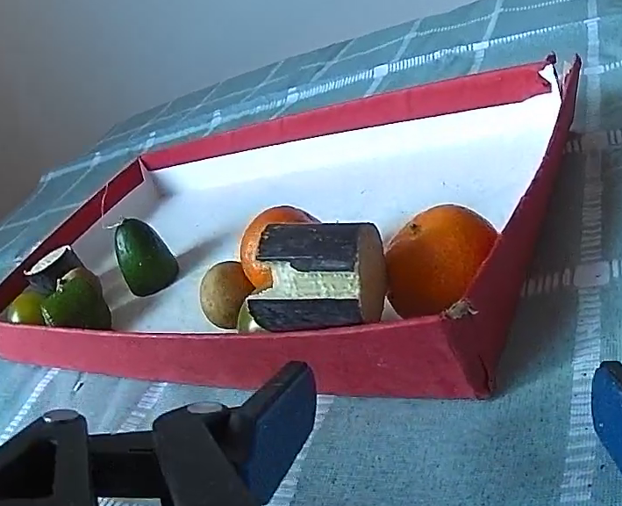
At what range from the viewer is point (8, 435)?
0.976 ft

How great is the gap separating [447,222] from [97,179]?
514 mm

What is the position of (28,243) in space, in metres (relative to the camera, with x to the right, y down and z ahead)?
(-0.261, -0.005, 0.563)

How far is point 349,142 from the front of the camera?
0.381 m

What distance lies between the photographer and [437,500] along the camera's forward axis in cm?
16.6

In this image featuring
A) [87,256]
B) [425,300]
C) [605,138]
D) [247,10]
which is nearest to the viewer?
[425,300]

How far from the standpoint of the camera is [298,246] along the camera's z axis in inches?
7.62

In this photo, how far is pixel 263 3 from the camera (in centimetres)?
91.0

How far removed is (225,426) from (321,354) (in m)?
0.103

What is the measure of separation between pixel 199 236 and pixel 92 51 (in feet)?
2.426

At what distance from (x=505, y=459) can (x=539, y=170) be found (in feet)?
0.348

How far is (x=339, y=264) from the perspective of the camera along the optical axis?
186mm

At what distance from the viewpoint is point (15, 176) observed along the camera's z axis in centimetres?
112.3

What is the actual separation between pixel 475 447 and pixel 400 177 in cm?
18.5

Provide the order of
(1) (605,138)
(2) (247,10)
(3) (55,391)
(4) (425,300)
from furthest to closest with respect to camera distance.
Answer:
(2) (247,10) > (3) (55,391) > (1) (605,138) > (4) (425,300)

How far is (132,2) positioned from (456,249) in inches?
35.16

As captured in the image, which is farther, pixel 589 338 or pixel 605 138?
pixel 605 138

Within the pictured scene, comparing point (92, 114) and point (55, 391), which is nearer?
point (55, 391)

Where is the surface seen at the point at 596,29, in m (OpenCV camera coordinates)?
(0.203, -0.163, 0.424)

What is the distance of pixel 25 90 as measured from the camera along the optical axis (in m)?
1.041

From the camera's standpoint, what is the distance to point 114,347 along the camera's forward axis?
26.7cm

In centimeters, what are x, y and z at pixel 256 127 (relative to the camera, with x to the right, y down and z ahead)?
(-3.6, -7.9, 41.9)

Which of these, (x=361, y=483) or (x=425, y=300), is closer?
(x=361, y=483)
